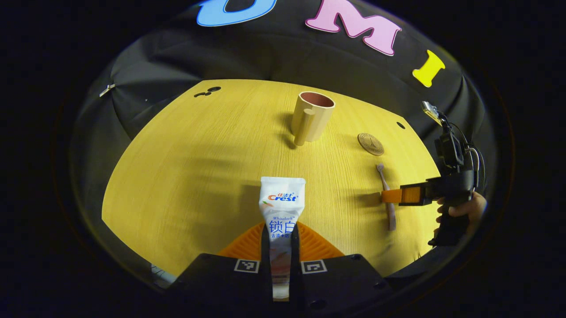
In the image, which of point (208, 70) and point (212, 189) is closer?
point (212, 189)

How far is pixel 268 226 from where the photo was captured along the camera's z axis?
0.401 feet

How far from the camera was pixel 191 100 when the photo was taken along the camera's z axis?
374 millimetres

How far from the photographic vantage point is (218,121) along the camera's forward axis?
318 mm

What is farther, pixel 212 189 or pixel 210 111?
pixel 210 111

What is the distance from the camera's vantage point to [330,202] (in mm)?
230

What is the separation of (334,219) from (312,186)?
79 millimetres

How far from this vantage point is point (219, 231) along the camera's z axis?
174mm

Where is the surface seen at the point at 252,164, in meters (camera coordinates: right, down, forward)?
(-0.055, 0.004, 0.255)

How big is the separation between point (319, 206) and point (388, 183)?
8.03 inches

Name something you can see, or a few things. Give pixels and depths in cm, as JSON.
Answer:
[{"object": "desktop", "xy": [176, 176], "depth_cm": 21.3}, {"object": "coaster", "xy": [371, 144], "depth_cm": 34.7}, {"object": "cup", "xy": [311, 117], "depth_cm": 23.5}, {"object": "toothpaste", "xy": [281, 212], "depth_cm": 12.9}]

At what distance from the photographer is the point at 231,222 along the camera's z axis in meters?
0.186

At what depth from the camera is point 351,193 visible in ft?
0.806

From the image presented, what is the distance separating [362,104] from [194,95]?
69.7cm

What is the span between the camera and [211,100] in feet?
1.255

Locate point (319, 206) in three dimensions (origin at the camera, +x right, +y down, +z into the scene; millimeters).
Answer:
(62, 83, 223)

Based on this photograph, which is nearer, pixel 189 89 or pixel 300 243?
pixel 300 243

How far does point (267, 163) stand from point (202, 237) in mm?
187
